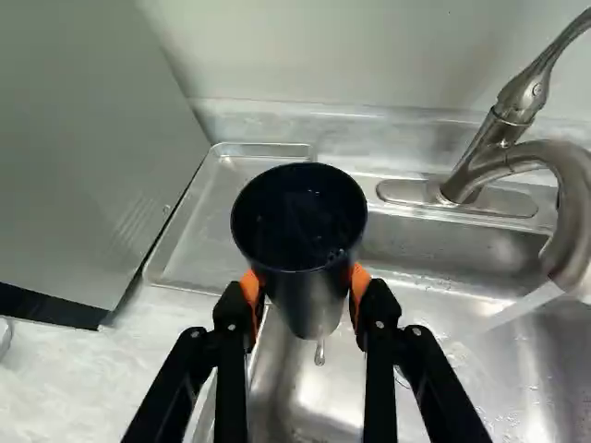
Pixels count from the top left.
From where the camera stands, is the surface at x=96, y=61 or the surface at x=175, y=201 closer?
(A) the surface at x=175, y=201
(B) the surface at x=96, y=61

(B) the surface at x=96, y=61

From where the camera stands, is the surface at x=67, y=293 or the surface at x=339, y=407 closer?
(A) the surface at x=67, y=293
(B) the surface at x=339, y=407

(A) the surface at x=67, y=293

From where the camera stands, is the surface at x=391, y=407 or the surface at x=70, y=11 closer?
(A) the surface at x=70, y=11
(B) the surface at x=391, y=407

(B) the surface at x=391, y=407

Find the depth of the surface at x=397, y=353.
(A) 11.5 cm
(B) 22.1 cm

(A) 11.5 cm

